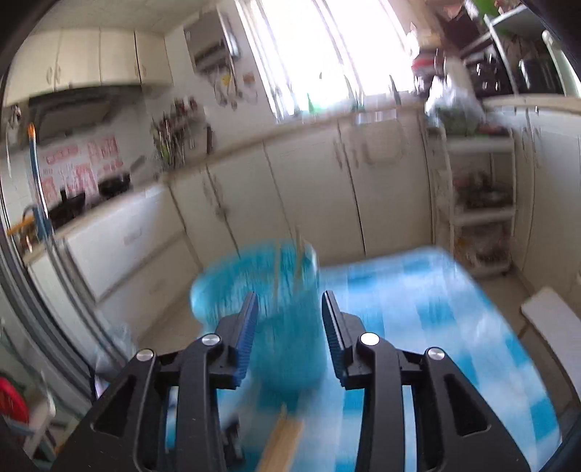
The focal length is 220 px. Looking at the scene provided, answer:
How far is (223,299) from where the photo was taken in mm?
239

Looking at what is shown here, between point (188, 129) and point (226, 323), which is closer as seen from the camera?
point (226, 323)

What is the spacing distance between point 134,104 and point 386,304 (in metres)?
2.374

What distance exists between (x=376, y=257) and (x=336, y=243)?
0.745 feet

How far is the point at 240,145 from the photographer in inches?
40.37

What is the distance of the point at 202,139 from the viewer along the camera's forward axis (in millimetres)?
1515

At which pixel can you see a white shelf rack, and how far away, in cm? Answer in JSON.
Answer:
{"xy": [479, 203], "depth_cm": 60.5}

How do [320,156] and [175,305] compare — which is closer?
[320,156]

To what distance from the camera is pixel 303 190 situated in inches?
41.30

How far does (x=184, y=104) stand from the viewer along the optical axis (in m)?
1.388

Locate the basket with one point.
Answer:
(276, 291)

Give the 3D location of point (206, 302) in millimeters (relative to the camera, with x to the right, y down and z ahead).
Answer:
(-89, 62, 217)

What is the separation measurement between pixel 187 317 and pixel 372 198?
1193mm

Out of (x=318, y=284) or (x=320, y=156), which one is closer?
(x=318, y=284)

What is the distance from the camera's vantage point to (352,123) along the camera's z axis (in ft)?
2.723

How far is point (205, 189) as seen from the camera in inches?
46.82

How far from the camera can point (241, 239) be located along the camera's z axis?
50.85 inches

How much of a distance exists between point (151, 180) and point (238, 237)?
115.7 cm

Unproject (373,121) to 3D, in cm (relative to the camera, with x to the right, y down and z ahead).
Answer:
(30.5, -44.9, 69.1)
